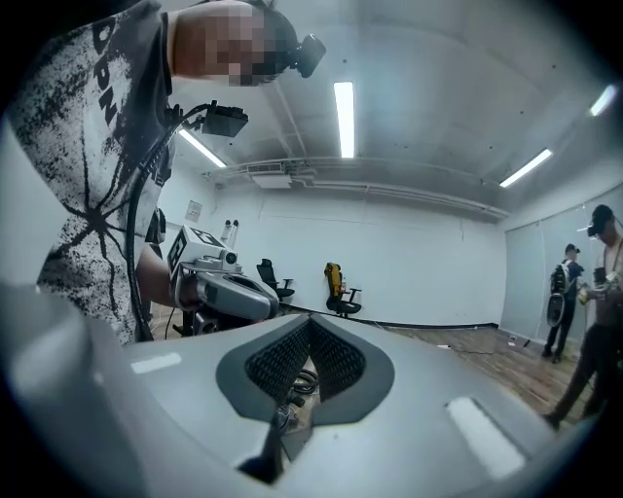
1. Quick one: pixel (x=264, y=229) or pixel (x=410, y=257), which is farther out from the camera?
pixel (x=264, y=229)
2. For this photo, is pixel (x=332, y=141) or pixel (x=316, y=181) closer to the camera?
pixel (x=332, y=141)
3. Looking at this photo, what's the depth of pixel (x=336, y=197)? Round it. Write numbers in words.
three hundred fifty-eight centimetres
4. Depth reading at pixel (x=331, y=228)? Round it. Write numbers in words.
three hundred forty-five centimetres
